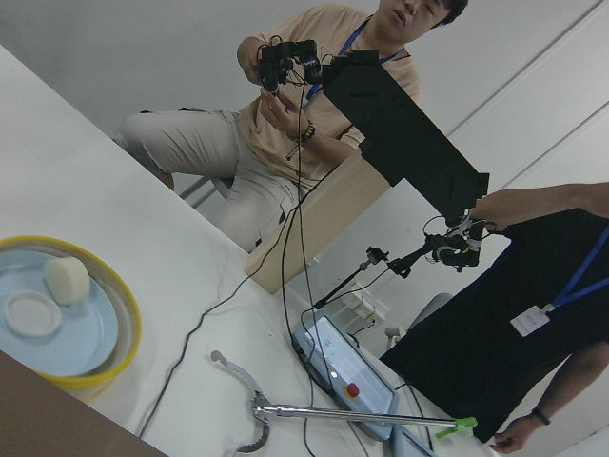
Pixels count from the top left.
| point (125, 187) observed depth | 37.3 in |
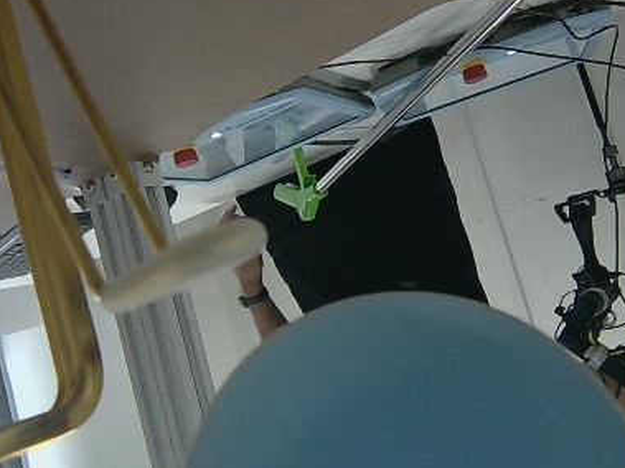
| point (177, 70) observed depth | 18.3 in |
